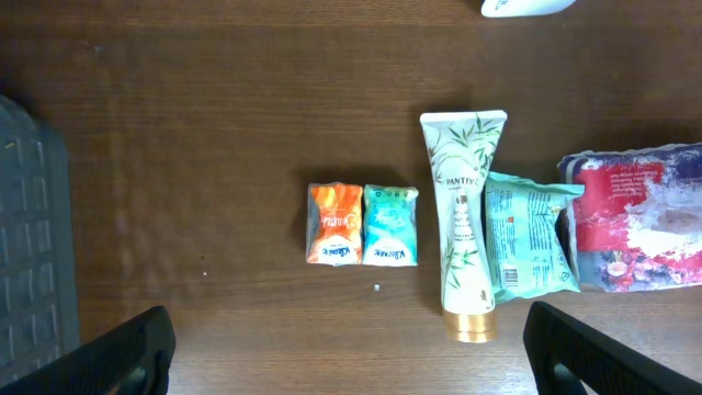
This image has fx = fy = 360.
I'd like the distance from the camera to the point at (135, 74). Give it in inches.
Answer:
about 13.5 inches
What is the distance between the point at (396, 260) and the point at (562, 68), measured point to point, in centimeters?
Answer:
about 25.7 centimeters
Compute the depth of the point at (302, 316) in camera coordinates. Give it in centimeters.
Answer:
about 36.1 centimeters
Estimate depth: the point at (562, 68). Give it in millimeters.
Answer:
about 358 millimeters
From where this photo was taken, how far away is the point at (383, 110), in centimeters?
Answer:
about 35.4 centimeters
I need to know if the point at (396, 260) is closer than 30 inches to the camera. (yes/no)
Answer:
yes
